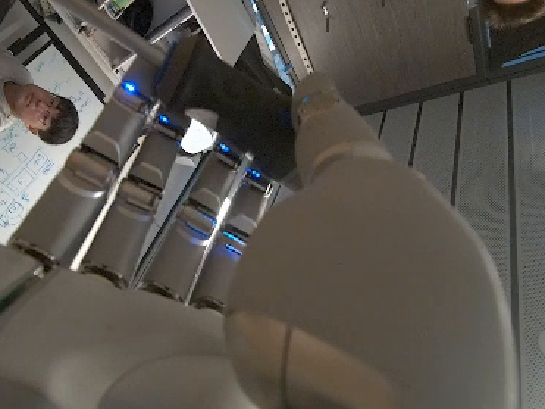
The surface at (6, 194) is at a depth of 1.57 m.
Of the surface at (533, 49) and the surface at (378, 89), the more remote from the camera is the surface at (378, 89).
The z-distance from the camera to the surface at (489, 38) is 1.91 m.
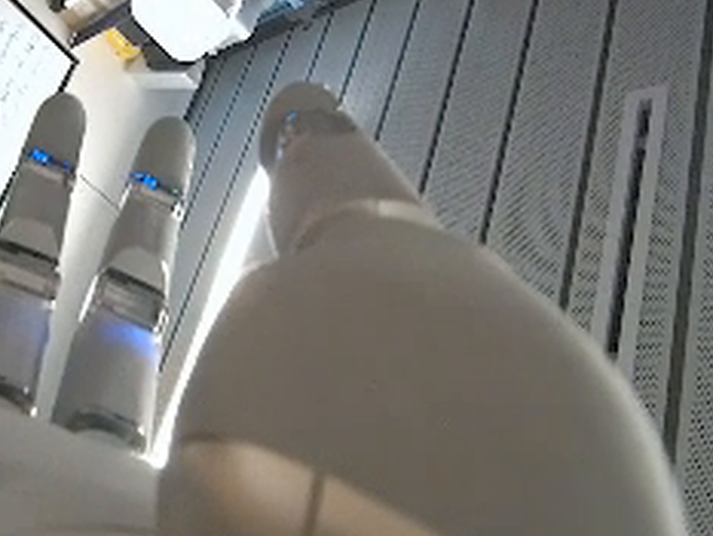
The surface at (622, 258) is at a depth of 1.66 m.
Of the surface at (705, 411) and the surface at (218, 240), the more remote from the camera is the surface at (218, 240).
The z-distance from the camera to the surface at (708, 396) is 1.45 m.
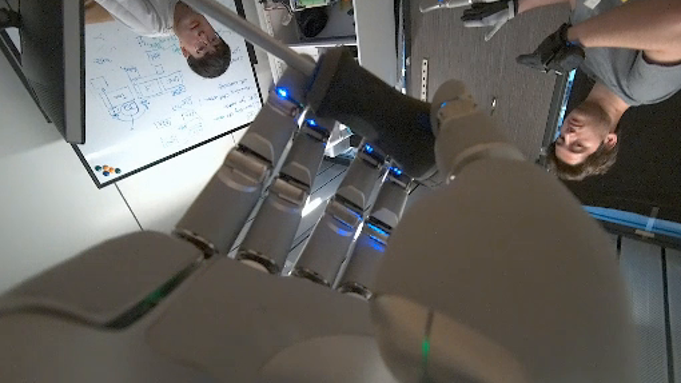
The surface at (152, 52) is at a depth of 1.83 m.
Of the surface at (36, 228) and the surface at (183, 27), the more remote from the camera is the surface at (36, 228).
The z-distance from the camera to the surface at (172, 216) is 2.41 m.
